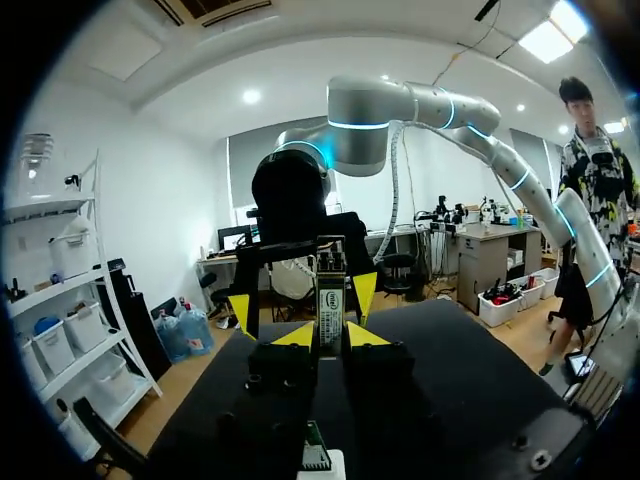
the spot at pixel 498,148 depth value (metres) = 0.4
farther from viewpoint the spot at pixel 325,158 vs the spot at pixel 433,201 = spot at pixel 433,201
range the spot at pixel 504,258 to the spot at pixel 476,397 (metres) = 1.9
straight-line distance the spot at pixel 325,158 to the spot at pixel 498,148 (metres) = 0.5
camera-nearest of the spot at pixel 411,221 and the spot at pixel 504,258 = spot at pixel 504,258
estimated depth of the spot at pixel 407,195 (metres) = 2.8
